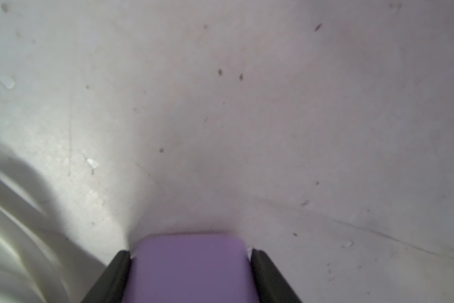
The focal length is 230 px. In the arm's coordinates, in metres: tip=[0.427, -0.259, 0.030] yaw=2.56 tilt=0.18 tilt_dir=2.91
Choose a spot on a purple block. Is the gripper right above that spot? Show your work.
Purple block: pixel (189, 290)
Where the gripper would land: (194, 263)
Gap right in the picture ~ -0.005 m
Gap up in the picture ~ 0.008 m (as if seen from straight overhead; perspective puts the point's pixel below the landing spot)
Picture right, in the arm's axes = (cos(yaw), sin(yaw)) = (cos(2.56), sin(2.56)) = (-0.836, 0.549)
Picture up, in the arm's axes = (-sin(yaw), cos(yaw)) = (-0.549, -0.836)
Move = gap right * picture right + gap up * picture up = -0.005 * (-0.836, 0.549) + 0.008 * (-0.549, -0.836) = (0.000, -0.009) m
Target = tip + move = (0.427, -0.259) + (0.000, -0.009) = (0.427, -0.268) m
Length of the move = sqrt(0.000**2 + (-0.009)**2) = 0.009 m
Lined up (within 0.02 m)? 0.009 < 0.02, so yes
